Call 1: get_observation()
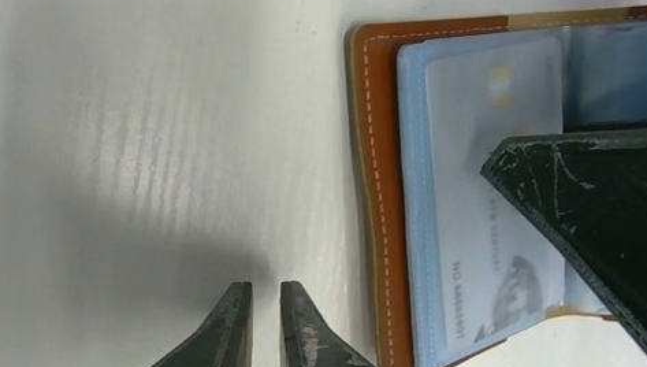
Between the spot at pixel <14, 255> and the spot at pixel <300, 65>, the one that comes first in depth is the spot at pixel <14, 255>.
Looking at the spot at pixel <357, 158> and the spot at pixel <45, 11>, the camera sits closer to the spot at pixel <45, 11>.
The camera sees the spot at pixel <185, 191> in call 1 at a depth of fourteen centimetres.
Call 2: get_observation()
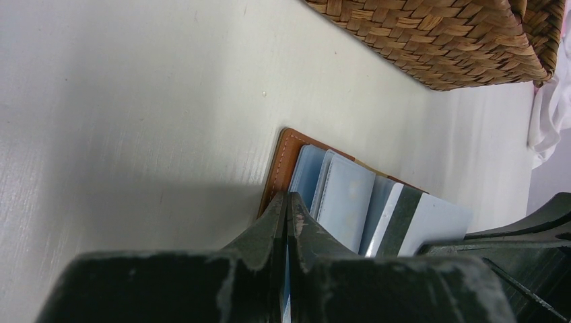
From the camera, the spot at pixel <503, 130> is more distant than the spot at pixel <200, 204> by twenty-nine centimetres.
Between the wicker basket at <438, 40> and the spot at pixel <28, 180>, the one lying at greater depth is the wicker basket at <438, 40>.
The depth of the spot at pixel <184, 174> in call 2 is twelve centimetres.
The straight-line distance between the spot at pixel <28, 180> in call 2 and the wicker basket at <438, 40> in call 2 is twenty centimetres.
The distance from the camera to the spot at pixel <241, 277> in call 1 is fifteen centimetres.
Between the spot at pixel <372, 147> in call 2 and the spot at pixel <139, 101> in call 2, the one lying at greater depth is the spot at pixel <372, 147> in call 2.
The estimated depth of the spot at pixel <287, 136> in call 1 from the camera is fifteen centimetres.
